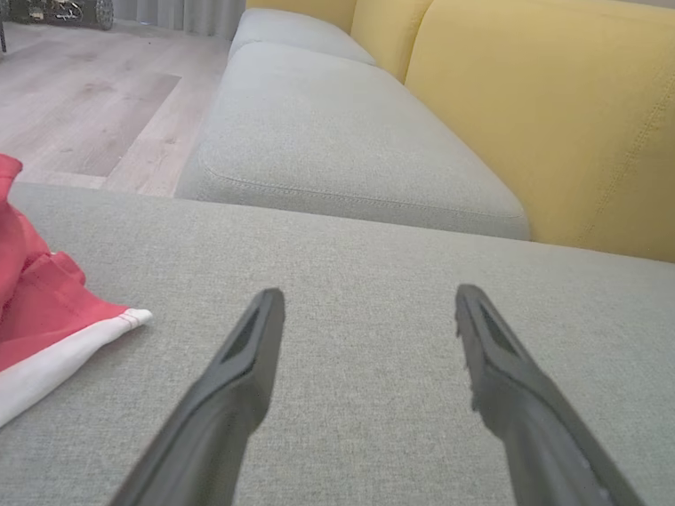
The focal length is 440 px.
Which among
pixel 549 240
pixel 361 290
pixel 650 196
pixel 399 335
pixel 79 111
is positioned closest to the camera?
pixel 399 335

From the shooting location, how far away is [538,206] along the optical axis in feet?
2.482

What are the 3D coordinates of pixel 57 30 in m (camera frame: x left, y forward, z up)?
(1.587, 2.543, 1.264)

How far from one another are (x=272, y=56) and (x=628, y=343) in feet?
3.842

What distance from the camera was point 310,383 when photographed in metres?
0.262

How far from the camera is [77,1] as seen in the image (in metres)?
2.675

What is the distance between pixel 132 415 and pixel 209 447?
0.621 ft

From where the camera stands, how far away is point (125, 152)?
4.550ft

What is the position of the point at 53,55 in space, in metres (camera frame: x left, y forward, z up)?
(1.334, 2.114, 0.931)

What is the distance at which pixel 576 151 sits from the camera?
0.680m

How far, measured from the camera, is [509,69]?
0.907m

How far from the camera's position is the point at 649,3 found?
0.938 meters

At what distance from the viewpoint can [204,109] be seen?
1.892 metres

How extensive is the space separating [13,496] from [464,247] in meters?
0.409

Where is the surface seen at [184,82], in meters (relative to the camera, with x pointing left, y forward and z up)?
(0.739, 2.175, 0.831)

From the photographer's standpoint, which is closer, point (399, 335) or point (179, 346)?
point (179, 346)

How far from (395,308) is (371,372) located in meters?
0.073

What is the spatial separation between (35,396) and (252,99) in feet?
2.379

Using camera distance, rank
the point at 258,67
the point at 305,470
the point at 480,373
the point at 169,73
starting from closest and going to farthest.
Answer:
the point at 480,373 < the point at 305,470 < the point at 258,67 < the point at 169,73

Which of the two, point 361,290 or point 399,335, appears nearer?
point 399,335

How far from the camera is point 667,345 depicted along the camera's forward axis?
0.364 meters

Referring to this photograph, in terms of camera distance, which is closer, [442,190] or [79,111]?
[442,190]

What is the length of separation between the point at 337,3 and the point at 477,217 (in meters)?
2.342
